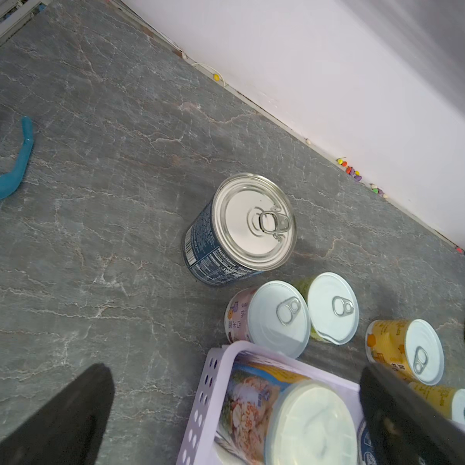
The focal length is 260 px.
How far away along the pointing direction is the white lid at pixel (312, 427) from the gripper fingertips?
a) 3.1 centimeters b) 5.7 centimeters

a) 3.1 centimeters

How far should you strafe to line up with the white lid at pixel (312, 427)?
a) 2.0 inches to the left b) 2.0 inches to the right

b) 2.0 inches to the right

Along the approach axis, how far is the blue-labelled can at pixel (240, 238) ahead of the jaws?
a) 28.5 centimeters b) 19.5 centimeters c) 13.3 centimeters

c) 13.3 centimeters

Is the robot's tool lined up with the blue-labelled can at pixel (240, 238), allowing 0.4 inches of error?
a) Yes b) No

b) No

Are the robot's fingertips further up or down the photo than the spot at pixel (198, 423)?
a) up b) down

a) up

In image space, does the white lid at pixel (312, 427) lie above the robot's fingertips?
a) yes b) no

b) no

